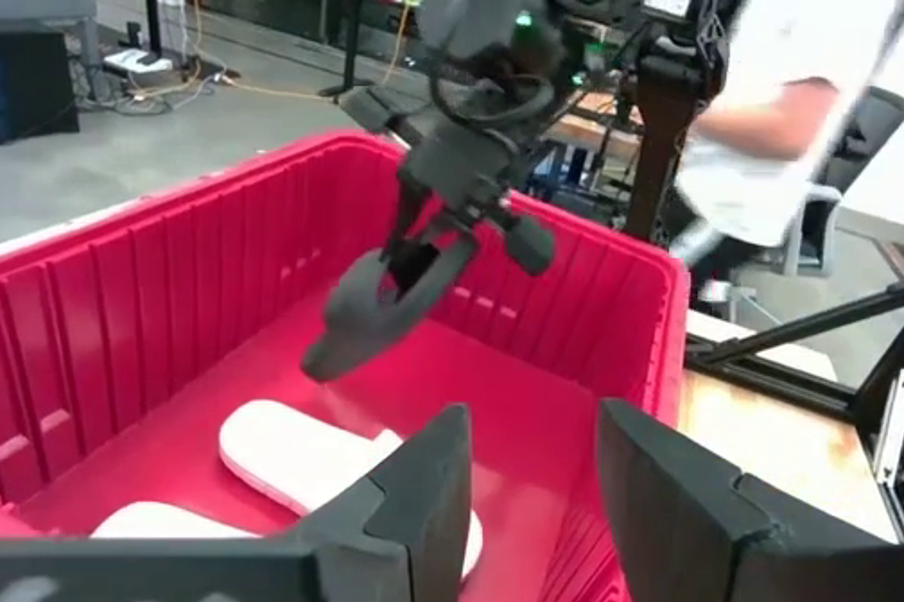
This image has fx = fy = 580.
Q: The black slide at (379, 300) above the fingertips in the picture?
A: Yes
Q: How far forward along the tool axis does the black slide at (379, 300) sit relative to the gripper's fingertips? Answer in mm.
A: 341 mm
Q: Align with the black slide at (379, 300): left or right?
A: Left
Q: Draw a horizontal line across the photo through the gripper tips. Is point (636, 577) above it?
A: No
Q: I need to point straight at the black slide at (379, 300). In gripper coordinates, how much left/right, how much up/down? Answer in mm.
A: Left 96 mm, down 80 mm
